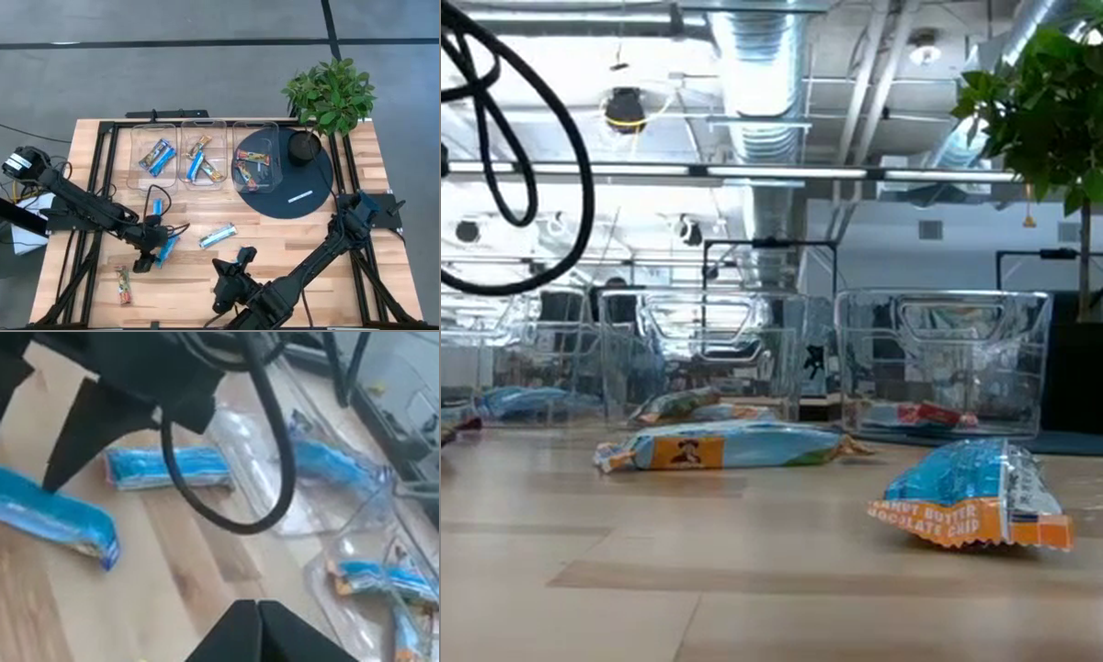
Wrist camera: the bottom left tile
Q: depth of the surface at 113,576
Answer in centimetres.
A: 34.4 cm
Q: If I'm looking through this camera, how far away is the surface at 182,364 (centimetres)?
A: 26.4 cm
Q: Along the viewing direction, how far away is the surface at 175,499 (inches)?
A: 16.8 in
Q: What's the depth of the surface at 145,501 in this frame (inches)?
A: 15.9 in
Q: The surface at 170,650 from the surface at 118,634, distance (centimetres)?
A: 3.5 cm
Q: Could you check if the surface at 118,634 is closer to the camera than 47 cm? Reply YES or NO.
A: YES
